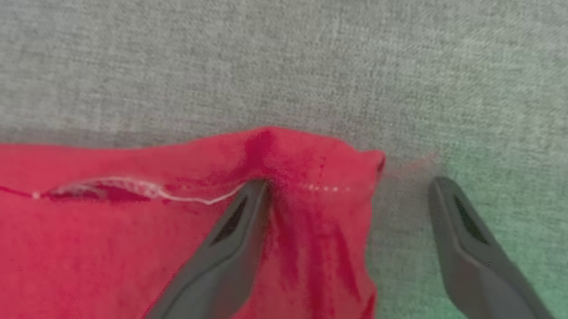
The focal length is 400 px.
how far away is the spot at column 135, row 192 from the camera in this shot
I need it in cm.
I'd estimate 10.2 centimetres.

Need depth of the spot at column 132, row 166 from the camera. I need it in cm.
The spot at column 132, row 166 sits about 10.2 centimetres away.

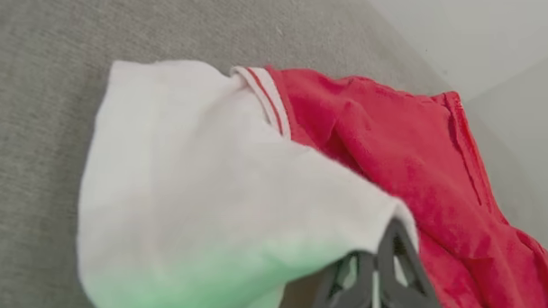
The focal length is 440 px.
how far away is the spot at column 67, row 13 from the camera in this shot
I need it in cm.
I'd estimate 16.8 centimetres.

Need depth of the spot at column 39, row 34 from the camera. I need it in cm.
The spot at column 39, row 34 sits about 15.9 centimetres away.

